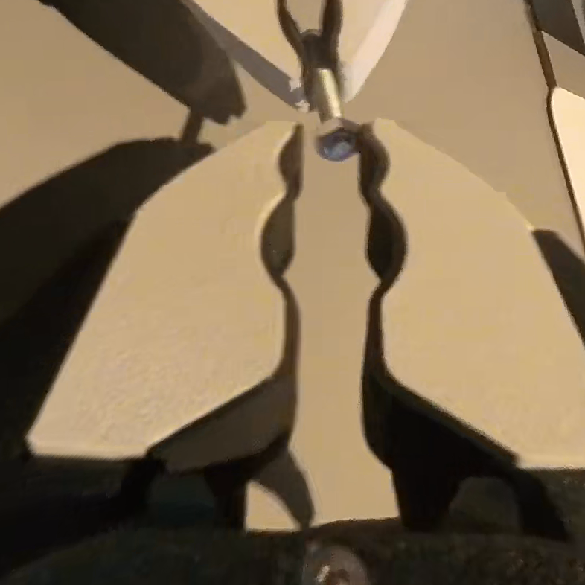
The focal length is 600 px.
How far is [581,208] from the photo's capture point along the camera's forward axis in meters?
0.37

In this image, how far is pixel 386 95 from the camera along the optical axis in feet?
0.81

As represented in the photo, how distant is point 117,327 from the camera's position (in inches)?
3.12

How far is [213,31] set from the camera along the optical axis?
13.3cm

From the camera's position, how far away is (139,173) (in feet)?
0.53

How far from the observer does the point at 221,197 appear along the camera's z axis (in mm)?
97

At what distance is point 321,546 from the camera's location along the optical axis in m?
0.06

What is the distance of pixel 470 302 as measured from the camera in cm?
8.0
